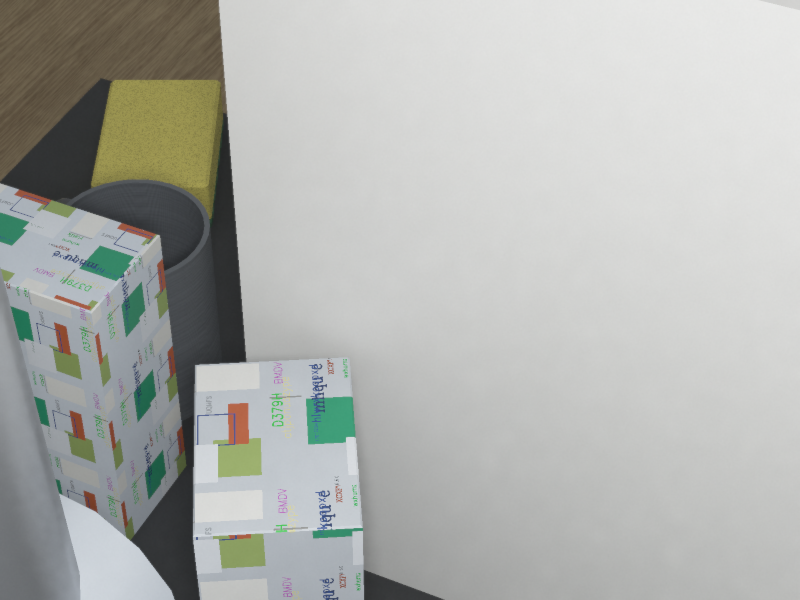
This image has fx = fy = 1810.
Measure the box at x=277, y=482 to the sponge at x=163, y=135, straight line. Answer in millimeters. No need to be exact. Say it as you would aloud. Four hundred twenty-seven millimetres.
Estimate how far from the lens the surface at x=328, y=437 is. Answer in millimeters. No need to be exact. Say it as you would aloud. Seven hundred ninety-one millimetres.
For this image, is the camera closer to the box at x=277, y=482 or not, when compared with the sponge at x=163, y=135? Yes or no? Yes.
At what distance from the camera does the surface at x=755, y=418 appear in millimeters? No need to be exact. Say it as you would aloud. Seven hundred forty-seven millimetres.
